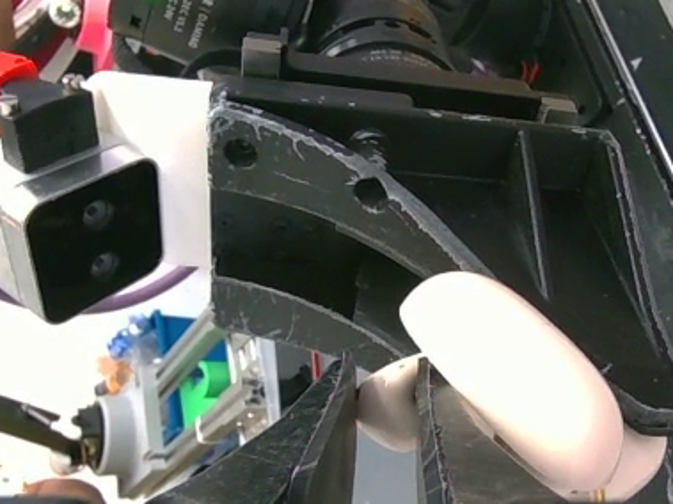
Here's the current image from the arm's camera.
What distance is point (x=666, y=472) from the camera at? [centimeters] 36.2 centimeters
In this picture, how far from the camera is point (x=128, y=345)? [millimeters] 1987 millimeters
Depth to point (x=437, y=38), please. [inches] 9.7 inches
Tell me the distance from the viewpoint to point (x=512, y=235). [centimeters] 16.4 centimeters
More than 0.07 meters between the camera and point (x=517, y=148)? yes
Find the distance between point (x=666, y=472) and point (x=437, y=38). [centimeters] 27.1 centimeters
